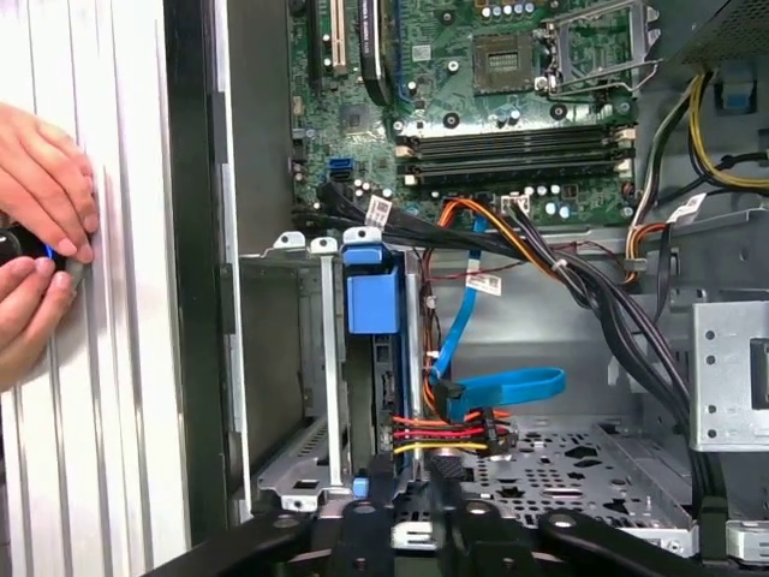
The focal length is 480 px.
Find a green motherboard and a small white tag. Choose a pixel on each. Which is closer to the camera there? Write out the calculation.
Green motherboard: at (469, 126), depth ≈ 34.6 cm
Small white tag: at (380, 207), depth ≈ 28.2 cm
Depths: 28.2 < 34.6
Closer to the camera: small white tag
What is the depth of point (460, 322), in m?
0.298
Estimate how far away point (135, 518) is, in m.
0.414
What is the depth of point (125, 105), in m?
0.407
